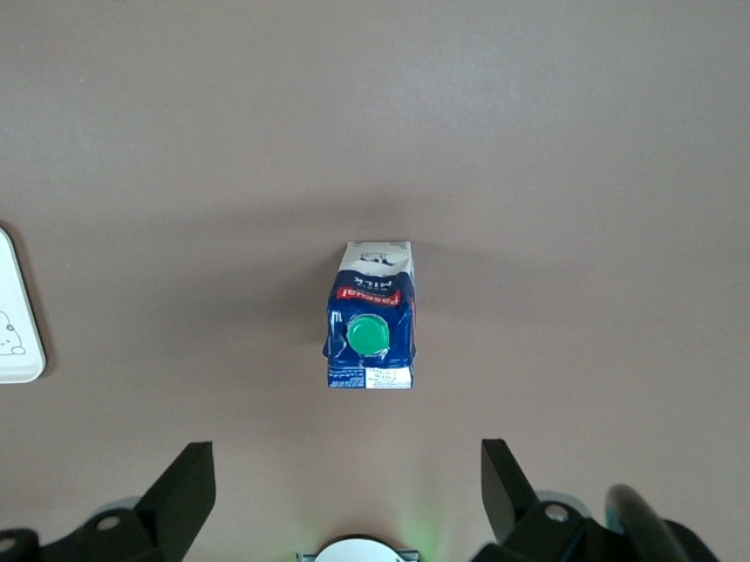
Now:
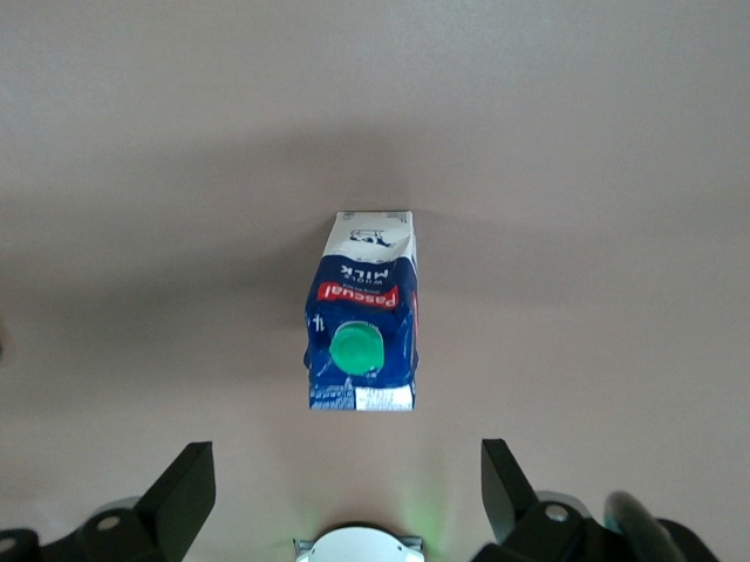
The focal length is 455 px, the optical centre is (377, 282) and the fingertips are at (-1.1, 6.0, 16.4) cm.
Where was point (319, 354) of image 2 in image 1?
[337, 341]
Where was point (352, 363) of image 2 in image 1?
[364, 346]
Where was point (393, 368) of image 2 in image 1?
[396, 350]
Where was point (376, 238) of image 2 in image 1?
[381, 259]
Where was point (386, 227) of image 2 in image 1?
[389, 252]
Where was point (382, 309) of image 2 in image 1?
[388, 306]
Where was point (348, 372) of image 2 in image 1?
[360, 353]
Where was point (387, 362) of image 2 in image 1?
[391, 345]
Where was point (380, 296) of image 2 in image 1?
[385, 298]
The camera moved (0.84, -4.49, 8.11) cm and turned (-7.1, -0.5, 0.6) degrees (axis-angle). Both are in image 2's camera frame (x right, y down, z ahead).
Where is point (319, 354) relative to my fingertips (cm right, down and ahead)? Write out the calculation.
Same point in image 1: (337, 341)
Lens distortion: small
Corrected for the turn = (337, 341) rotated by (7.1, 0.5, -0.6) degrees = (342, 285)
Shift in y = 285 - 354 = -69 px
Pixels from centre = 285 - 282 = 3 px
Depth = (focal length × move down - pixels from centre × move ahead) / shift = (455 × (-4.49) - 3 × 8.11) / (-69) = (-2042.95 - 24.33) / (-69) = -2067.28 / (-69) = 30.0 cm
Right of the camera = (x - centre x) × depth / focal length = (319 - 377) × 30.0 / 455 = -3.8 cm
Down from the camera = (y - centre y) × depth / focal length = (354 - 282) × 30.0 / 455 = 4.7 cm
Offset = (right, down, depth) - fingertips = (-3.8, 4.7, 30.0) - (-1.1, 6.0, 16.4) = (-2.7, -1.3, 13.6) cm
Would the fingertips close on that exact spot? no
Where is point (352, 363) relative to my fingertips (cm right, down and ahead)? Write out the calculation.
Same point in image 1: (364, 346)
Lens distortion: small
Corrected for the turn = (364, 346) rotated by (7.1, 0.5, -0.6) degrees = (368, 289)
Shift in y = 289 - 363 = -74 px
Pixels from centre = 289 - 282 = 7 px
Depth = (focal length × move down - pixels from centre × move ahead) / shift = (455 × (-4.49) - 7 × 8.11) / (-74) = (-2042.95 - 56.77) / (-74) = -2099.72 / (-74) = 28.4 cm
Right of the camera = (x - centre x) × depth / focal length = (352 - 377) × 28.4 / 455 = -1.6 cm
Down from the camera = (y - centre y) × depth / focal length = (363 - 282) × 28.4 / 455 = 5.1 cm
Offset = (right, down, depth) - fingertips = (-1.6, 5.1, 28.4) - (-1.1, 6.0, 16.4) = (-0.5, -0.9, 12.0) cm
Would the fingertips close on that exact spot? no
